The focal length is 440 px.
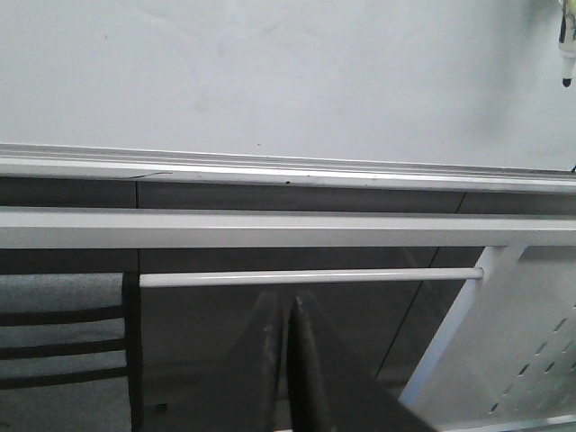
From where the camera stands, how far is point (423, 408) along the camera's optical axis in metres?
0.565

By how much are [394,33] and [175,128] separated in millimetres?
134

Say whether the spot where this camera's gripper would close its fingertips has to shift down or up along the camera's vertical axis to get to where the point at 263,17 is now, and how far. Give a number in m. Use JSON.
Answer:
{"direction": "up", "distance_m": 0.125}

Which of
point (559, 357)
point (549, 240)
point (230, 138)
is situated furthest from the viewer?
point (559, 357)

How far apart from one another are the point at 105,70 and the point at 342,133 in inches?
5.49

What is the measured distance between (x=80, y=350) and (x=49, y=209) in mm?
131

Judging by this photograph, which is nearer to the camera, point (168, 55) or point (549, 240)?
point (168, 55)

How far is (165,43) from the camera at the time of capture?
0.227m

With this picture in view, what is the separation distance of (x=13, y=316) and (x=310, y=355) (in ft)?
1.018

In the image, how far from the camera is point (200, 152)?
269 mm

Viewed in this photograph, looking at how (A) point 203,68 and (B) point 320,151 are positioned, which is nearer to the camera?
(A) point 203,68

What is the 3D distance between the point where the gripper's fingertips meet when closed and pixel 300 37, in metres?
0.170

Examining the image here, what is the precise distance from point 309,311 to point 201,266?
24.7cm

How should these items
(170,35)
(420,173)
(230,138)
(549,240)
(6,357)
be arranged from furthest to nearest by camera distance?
(549,240) > (6,357) > (420,173) > (230,138) > (170,35)

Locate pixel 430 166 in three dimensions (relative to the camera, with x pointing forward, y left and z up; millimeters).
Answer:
(310, -99, 22)

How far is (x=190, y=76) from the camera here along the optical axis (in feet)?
0.785

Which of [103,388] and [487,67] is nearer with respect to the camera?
[487,67]

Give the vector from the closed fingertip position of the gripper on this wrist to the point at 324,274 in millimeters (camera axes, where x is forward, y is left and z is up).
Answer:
(241, -29, -29)

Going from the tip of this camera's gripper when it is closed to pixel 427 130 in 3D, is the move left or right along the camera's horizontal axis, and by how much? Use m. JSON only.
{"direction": "right", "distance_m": 0.091}

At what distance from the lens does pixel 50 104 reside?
23.6 cm

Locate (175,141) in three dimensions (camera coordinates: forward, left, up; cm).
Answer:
(26.2, 6.7, 3.3)

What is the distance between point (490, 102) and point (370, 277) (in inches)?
6.46

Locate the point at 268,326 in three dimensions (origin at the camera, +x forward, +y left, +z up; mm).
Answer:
(92, 4, -26)

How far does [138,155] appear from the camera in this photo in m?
0.262

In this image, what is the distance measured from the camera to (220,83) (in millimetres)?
245

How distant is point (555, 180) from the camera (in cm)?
33.8

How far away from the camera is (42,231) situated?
27.6cm
